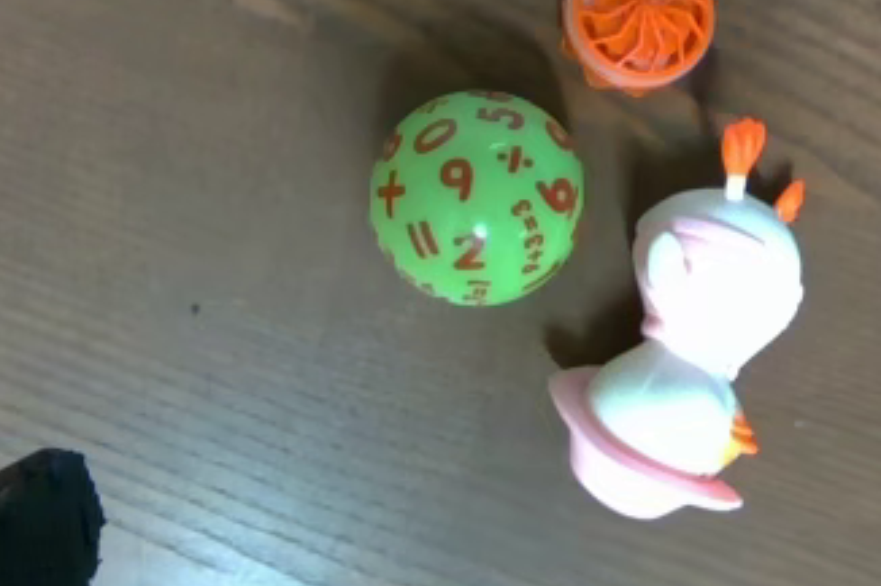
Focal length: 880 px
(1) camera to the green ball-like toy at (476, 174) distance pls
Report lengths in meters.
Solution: Approx. 0.242 meters.
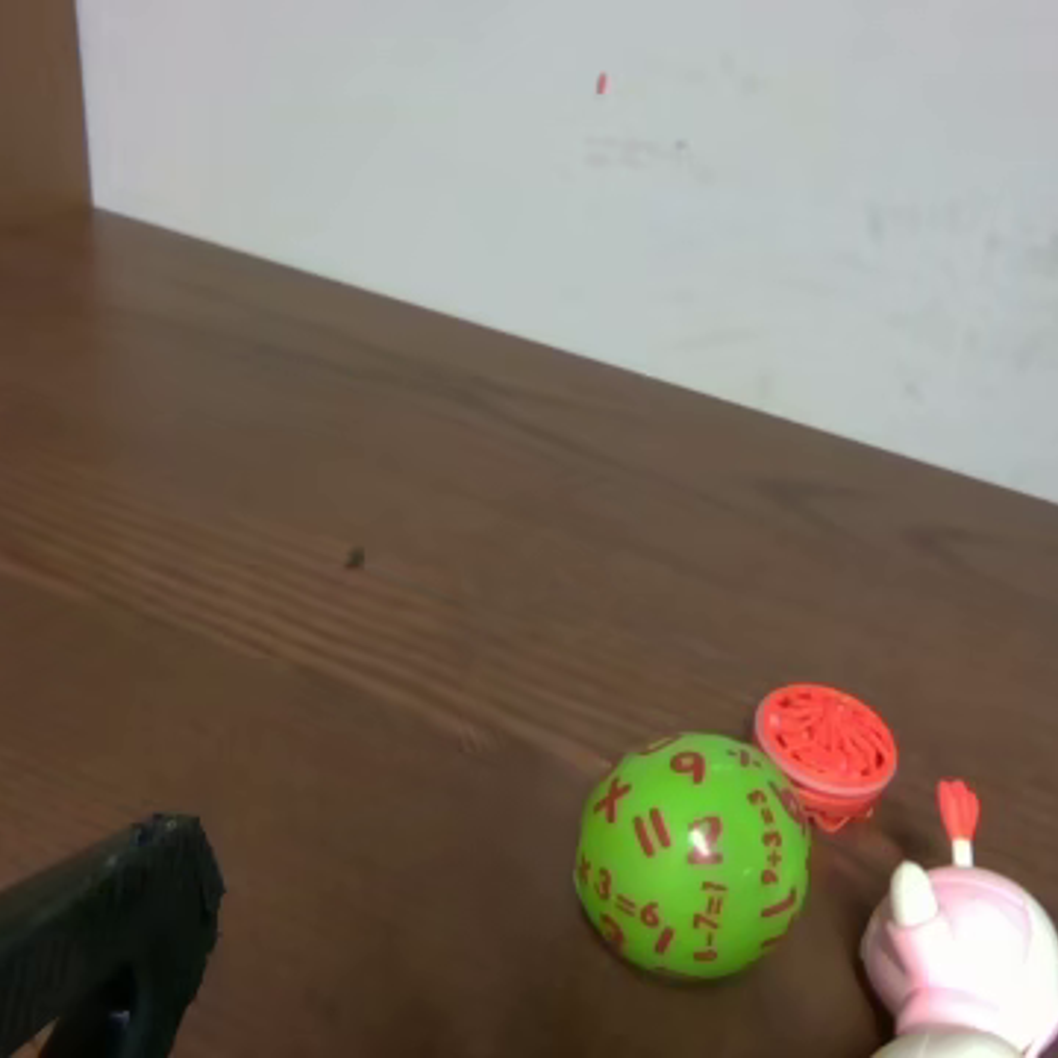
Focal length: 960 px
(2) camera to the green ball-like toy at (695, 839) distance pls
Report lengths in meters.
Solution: Approx. 0.240 meters.
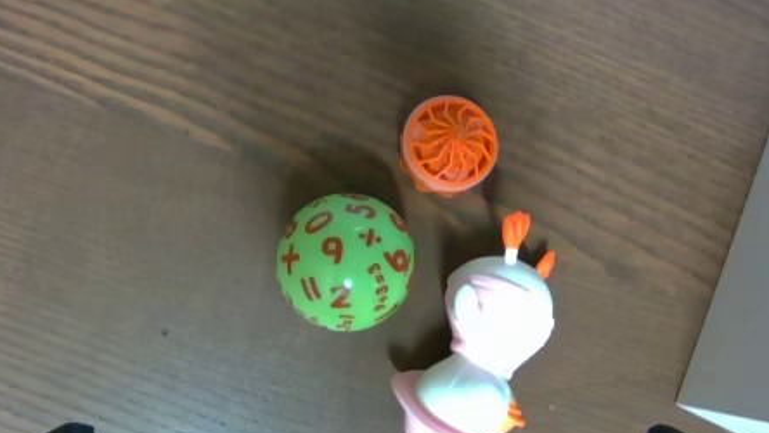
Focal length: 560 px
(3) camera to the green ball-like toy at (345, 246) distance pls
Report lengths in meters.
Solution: Approx. 0.242 meters.
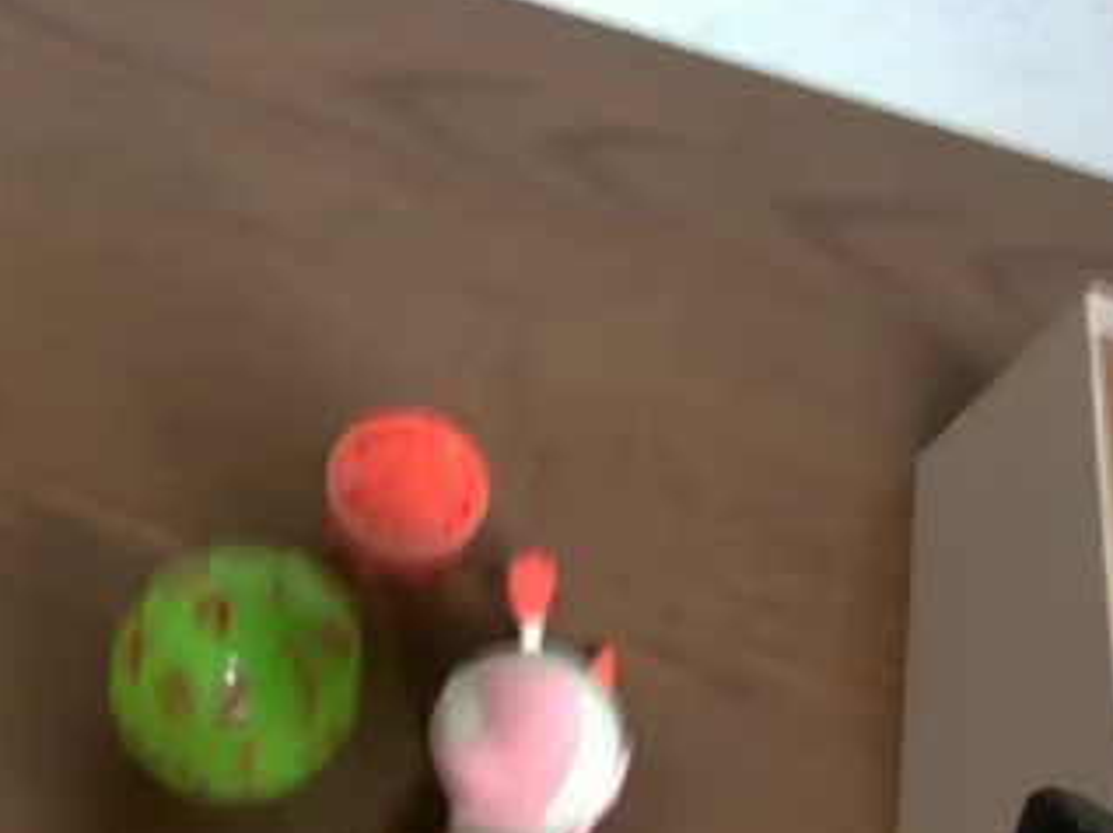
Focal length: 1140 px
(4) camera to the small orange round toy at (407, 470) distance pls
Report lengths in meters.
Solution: Approx. 0.364 meters.
